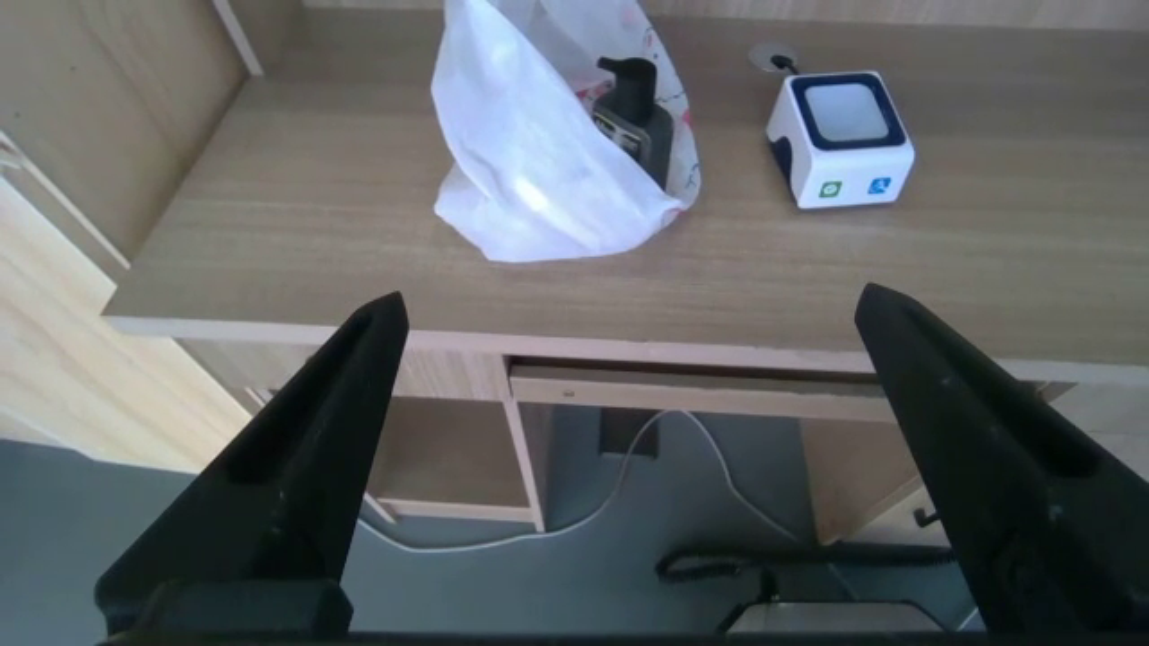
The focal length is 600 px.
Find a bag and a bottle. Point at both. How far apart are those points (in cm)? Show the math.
Bag: pixel (548, 196), depth: about 45.2 cm
Bottle: pixel (632, 119), depth: about 44.2 cm
Gap in the image plane: about 8.3 cm
Depth gap = 45.2 - 44.2 = 1.0 cm
Total distance = sqrt(gap in the image plane^2 + depth gap^2) = sqrt(8.3^2 + 1.0^2) = 8.4 cm
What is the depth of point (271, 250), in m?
0.50
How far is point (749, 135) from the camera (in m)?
0.58
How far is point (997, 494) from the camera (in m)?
0.09
